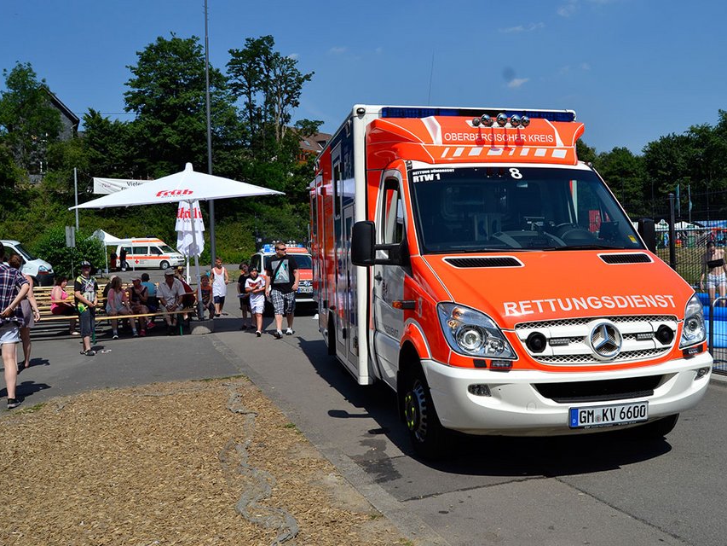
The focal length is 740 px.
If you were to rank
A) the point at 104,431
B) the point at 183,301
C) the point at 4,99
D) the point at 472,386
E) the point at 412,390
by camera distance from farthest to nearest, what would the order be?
the point at 4,99 > the point at 183,301 > the point at 104,431 > the point at 412,390 > the point at 472,386

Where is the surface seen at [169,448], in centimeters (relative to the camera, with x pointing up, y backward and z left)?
(-156, -659, 173)

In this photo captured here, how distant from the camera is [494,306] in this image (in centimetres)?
508

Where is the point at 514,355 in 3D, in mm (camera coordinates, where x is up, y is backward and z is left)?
(-561, -4993, -1029)

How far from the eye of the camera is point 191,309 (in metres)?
15.8

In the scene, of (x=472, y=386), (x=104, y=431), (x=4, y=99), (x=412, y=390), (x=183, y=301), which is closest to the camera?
(x=472, y=386)

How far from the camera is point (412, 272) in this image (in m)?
5.95

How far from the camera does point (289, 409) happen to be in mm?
8064

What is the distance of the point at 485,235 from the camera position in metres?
6.18

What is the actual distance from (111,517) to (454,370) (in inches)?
97.9

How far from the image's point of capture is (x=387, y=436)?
684cm

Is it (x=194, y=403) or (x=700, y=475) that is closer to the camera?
(x=700, y=475)

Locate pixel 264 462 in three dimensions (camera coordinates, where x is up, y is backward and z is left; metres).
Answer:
(-1.55, -6.02, 0.81)

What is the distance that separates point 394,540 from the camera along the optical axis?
424 centimetres

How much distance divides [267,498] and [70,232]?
22491 mm

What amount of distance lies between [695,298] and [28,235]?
56.6m

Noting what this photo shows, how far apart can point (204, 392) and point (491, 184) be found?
4.72 metres

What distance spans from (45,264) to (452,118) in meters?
29.0

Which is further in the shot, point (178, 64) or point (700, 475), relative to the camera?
point (178, 64)

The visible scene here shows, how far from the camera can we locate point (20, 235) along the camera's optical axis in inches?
2157

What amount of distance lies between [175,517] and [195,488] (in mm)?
610

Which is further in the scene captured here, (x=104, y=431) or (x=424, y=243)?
(x=104, y=431)

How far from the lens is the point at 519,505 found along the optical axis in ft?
15.9
